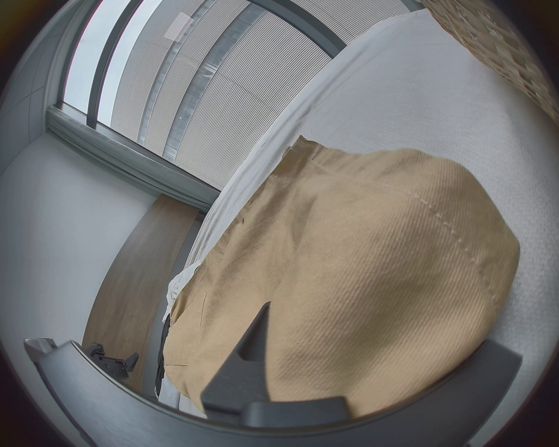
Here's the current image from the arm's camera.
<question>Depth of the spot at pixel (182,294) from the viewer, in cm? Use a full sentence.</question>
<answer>The image puts the spot at pixel (182,294) at a depth of 25.3 centimeters.</answer>
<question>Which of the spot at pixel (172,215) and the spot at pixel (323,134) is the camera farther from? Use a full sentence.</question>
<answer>Of the pair the spot at pixel (172,215) and the spot at pixel (323,134), the one farther out is the spot at pixel (172,215).</answer>
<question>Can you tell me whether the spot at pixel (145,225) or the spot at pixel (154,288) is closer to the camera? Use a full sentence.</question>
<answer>For the spot at pixel (145,225) versus the spot at pixel (154,288), closer to the camera is the spot at pixel (154,288).</answer>
